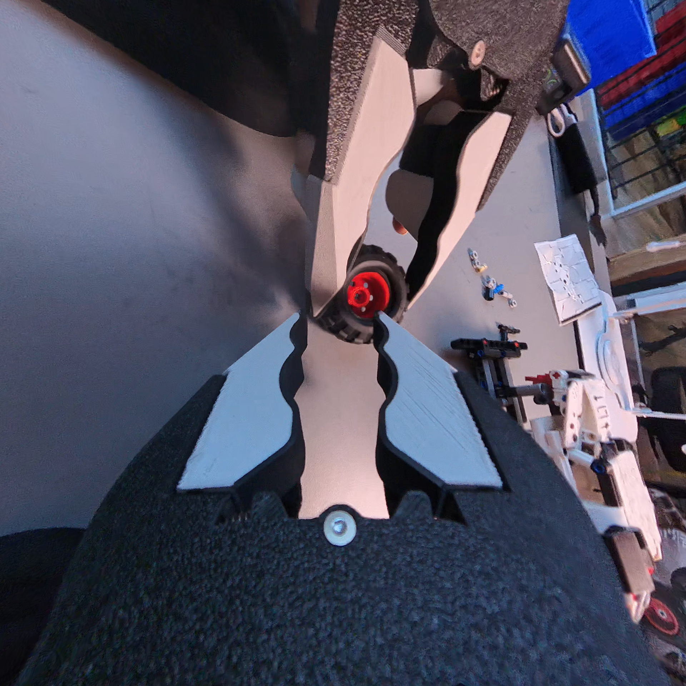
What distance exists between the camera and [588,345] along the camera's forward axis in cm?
38.6

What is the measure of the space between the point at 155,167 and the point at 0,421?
0.392 ft

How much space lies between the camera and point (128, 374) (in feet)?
0.388

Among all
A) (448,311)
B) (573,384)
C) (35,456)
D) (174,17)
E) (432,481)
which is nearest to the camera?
(432,481)

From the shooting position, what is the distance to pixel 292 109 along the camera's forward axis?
159mm

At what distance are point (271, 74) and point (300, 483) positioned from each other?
0.221 meters

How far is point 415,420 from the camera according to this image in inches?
3.06

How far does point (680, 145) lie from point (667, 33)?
1.175 meters

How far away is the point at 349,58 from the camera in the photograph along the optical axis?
0.084 m

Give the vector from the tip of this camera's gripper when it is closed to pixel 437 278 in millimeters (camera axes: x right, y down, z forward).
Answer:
(78, -39, 86)

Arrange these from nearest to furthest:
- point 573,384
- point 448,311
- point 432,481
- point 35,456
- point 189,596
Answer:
1. point 189,596
2. point 432,481
3. point 35,456
4. point 573,384
5. point 448,311

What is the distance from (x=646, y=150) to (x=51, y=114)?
508.8cm

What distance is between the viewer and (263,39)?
157mm

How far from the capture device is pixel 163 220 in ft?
0.441

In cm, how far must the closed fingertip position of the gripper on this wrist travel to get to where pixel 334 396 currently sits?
4.9

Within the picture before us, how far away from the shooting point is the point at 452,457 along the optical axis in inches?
2.69

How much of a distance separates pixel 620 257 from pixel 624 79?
322.2 cm

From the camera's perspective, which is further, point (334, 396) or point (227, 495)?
point (334, 396)

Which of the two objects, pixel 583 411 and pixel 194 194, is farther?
pixel 583 411

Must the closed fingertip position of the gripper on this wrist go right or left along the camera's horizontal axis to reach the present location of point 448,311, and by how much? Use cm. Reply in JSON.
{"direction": "right", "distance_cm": 8.9}

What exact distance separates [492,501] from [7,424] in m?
0.151

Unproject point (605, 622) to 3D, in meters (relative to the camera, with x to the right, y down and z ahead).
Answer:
(0.041, 0.043, 0.044)

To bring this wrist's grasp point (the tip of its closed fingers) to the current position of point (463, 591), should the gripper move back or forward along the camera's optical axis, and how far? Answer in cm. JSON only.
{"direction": "back", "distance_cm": 10.8}

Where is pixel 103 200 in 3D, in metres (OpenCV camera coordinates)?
(-0.102, -0.061, 0.123)

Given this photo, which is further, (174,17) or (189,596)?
(174,17)

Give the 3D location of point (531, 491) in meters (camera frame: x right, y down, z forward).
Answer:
(0.040, 0.032, 0.062)

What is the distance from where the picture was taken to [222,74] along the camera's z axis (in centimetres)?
14.5
